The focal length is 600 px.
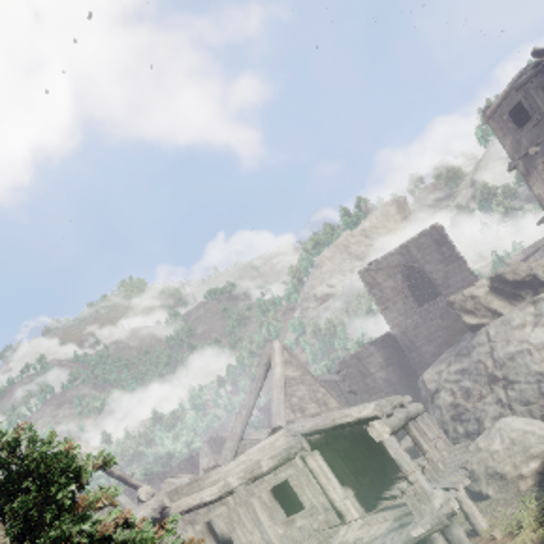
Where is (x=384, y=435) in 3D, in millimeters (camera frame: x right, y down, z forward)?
(2837, 4364, 15877)

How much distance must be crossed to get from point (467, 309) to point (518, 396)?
14.3 feet

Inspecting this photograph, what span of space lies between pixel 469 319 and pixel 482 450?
6101 millimetres

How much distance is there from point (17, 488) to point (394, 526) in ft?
32.7

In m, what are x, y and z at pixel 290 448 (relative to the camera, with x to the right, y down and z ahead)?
(0.45, 4.93, 16.27)

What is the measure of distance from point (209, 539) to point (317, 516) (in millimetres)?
3425

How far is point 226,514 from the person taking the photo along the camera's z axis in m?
16.6

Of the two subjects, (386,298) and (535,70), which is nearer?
(535,70)

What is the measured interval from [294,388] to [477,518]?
6734mm

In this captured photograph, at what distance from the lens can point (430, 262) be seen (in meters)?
41.5

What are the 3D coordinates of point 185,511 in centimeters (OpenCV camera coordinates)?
(-260, 719, 1704)

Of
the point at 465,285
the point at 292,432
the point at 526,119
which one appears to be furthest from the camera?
the point at 465,285

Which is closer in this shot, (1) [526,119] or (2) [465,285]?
(1) [526,119]

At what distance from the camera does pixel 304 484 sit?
16.1 meters

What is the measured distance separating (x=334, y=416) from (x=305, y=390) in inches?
191

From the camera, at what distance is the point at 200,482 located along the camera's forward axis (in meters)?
17.1

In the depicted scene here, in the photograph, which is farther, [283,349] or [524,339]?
[524,339]

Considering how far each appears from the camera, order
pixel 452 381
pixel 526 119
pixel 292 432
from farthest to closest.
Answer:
pixel 526 119 > pixel 452 381 > pixel 292 432

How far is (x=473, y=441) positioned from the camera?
1006 inches

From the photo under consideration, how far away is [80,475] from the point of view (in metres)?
7.88

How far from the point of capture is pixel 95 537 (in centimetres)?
780

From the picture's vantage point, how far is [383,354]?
43.3 metres

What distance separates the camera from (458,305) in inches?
1076
